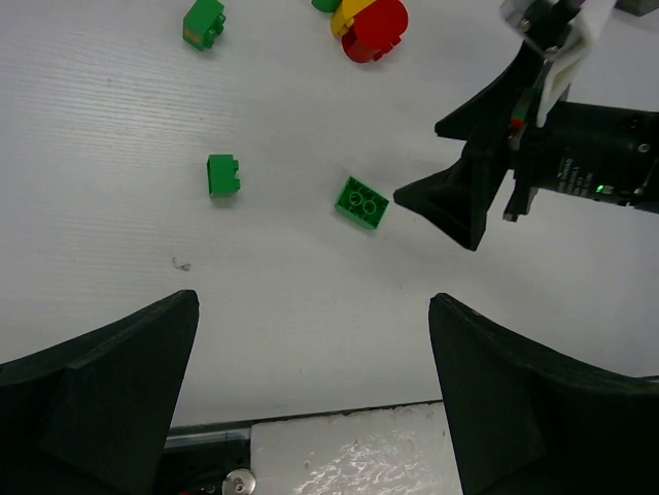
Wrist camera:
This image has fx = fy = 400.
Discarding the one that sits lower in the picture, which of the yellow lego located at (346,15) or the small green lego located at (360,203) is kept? The yellow lego.
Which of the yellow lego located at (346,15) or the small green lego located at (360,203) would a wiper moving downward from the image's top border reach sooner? The yellow lego.
